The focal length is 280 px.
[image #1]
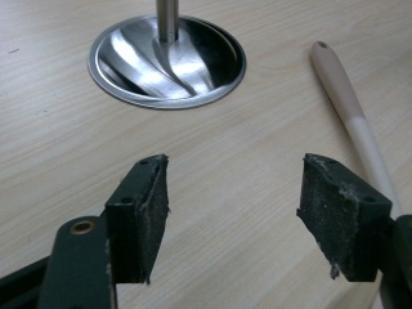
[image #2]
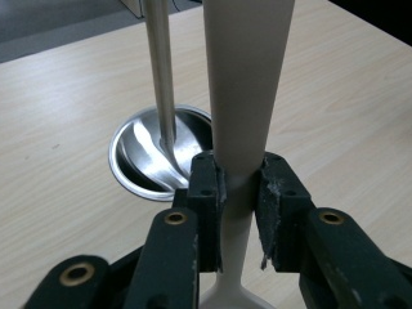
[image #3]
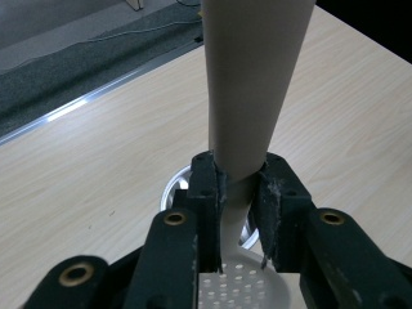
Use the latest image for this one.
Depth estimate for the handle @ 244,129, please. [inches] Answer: 3.1 in
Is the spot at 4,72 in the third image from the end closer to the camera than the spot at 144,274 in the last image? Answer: no
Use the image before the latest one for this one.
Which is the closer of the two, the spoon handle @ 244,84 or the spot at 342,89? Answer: the spoon handle @ 244,84
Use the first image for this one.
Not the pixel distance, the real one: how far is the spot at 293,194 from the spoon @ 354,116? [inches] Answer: 3.6 in
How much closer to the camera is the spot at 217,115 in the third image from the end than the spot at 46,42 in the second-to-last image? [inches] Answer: 52.5 in
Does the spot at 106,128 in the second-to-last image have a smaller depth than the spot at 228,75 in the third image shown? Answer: no
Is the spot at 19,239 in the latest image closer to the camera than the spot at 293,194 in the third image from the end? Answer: no
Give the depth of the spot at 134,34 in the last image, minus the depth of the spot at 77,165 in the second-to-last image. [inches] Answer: 49.5 in
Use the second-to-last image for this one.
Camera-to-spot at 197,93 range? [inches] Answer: 16.3 in
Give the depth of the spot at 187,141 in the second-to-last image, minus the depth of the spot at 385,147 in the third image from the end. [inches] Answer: 5.0 in
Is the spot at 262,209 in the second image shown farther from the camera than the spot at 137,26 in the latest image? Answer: no
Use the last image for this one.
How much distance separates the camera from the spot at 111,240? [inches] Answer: 14.7 in
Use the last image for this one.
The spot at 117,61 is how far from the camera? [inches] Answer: 58.5 in
